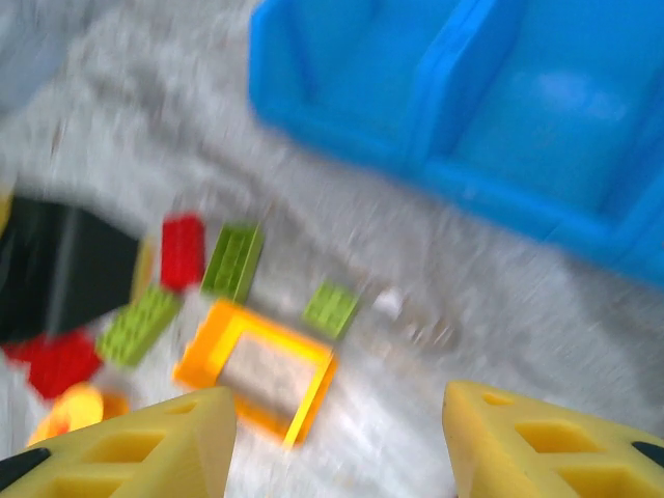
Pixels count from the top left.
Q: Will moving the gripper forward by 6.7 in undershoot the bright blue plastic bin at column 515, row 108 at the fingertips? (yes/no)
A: Yes
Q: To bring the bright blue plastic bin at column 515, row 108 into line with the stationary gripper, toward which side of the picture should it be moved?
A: Left
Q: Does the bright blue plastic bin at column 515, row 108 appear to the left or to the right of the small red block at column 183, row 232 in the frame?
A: Right
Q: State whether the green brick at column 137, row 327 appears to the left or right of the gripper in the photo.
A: Left
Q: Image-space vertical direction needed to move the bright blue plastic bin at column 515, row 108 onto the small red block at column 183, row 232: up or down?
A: Down
